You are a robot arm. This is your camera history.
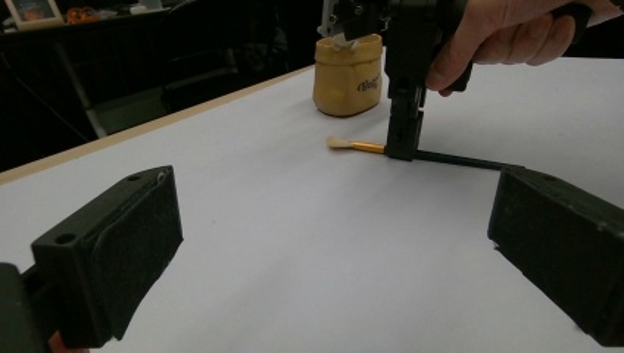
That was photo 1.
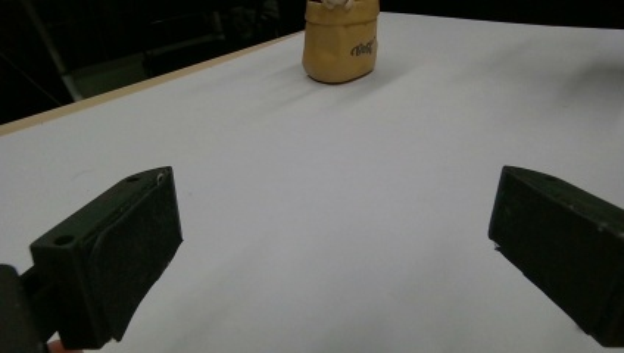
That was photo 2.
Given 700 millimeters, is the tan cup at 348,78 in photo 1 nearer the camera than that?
yep
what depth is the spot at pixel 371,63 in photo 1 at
Roughly 353 millimeters from the viewpoint.
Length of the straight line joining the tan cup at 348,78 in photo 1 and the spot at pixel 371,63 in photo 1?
I'd say 32 millimeters.
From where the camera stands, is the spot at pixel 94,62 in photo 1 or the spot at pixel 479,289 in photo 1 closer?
The spot at pixel 479,289 in photo 1, by the look of it.
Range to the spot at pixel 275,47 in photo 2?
I'd say 487 millimeters.
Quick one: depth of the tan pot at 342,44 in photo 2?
It's roughly 321 millimeters from the lens.
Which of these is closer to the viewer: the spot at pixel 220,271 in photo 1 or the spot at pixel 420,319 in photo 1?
Closer: the spot at pixel 420,319 in photo 1
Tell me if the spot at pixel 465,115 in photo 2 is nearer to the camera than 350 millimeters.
yep
